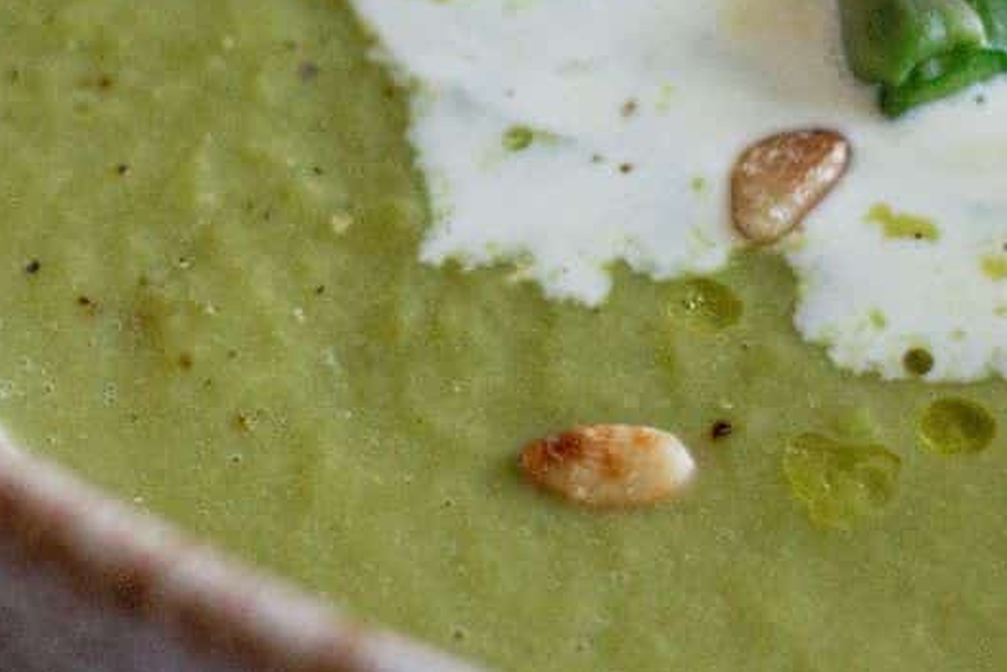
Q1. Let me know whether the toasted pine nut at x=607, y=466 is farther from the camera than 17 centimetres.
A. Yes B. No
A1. A.

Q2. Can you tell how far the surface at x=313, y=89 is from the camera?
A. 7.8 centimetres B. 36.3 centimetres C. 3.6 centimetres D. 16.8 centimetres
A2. B.

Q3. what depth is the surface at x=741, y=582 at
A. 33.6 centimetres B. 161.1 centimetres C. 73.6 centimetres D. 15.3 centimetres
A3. A.

